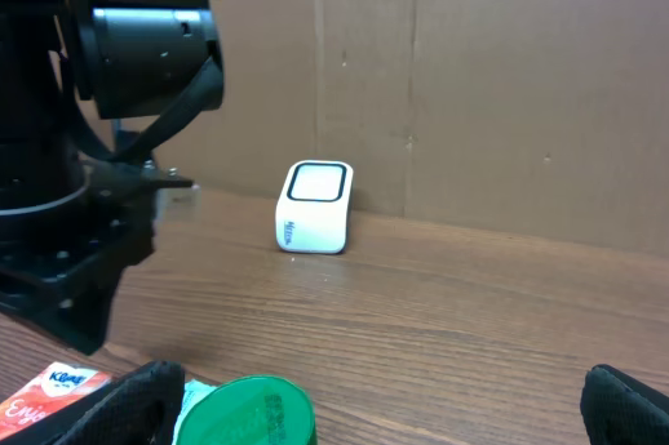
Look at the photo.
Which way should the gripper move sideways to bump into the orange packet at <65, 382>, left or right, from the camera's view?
Left
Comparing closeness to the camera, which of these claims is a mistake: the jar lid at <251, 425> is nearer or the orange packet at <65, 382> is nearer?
The orange packet is nearer
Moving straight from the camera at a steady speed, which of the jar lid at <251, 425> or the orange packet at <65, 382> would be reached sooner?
The jar lid
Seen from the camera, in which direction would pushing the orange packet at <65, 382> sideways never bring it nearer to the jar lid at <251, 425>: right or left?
Left
